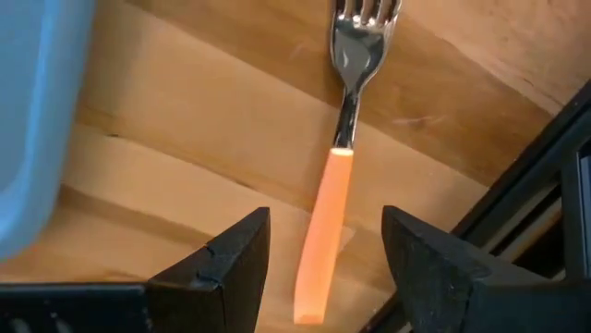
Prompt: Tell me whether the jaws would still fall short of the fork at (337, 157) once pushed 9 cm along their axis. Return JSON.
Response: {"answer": false}

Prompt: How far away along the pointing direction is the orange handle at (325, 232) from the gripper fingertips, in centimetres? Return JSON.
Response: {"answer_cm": 4.4}

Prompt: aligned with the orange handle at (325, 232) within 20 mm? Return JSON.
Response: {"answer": false}

